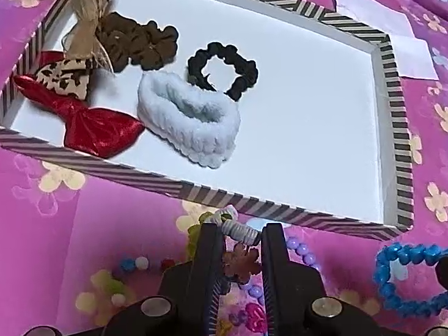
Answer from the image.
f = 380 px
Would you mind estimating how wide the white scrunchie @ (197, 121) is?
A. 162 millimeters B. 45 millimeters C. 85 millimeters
B
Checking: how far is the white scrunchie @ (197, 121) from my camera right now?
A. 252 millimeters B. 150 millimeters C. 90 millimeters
A
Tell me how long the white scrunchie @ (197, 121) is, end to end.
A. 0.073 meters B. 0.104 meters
A
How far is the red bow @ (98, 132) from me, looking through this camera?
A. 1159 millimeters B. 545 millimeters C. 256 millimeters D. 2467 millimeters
C
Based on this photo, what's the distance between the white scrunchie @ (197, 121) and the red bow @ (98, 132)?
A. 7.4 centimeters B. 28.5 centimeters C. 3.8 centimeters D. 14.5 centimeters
A
